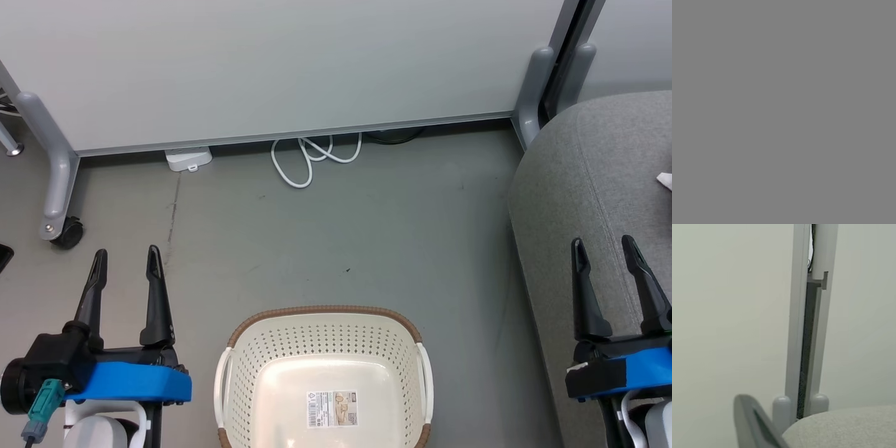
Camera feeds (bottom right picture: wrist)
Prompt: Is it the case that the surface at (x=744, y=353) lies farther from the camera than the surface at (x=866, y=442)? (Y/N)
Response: Y

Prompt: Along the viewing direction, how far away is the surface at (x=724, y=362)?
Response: 71.1 centimetres

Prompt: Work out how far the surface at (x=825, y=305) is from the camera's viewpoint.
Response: 73.4 centimetres

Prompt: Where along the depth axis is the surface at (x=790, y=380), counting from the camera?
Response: 76.5 centimetres

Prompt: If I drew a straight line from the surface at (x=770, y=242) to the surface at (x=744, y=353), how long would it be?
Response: 21.7 centimetres

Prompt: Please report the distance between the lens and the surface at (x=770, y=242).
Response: 66.8 centimetres

